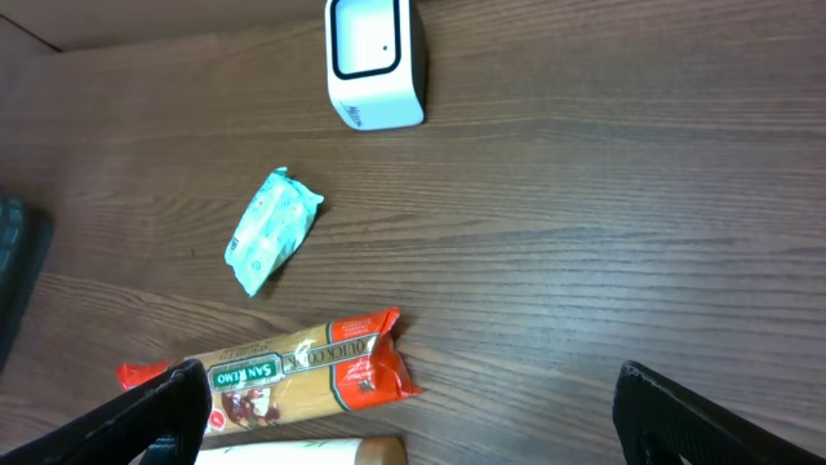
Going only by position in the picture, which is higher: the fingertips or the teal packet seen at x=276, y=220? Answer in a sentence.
In the picture, the teal packet seen at x=276, y=220 appears higher than the fingertips.

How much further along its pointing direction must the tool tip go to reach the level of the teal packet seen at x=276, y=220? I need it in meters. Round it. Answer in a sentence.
Ignoring sideways offset, the teal packet seen at x=276, y=220 is ahead of the fingertips along the approach axis by 0.33 meters.

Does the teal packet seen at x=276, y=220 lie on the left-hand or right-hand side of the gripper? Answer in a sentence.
Measured against the claw, the teal packet seen at x=276, y=220 lies left.

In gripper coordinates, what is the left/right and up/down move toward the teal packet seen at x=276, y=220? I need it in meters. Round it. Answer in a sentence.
The alignment correction needed for the teal packet seen at x=276, y=220 in the gripper's own frame is 0.14 meters left and 0.10 meters down.

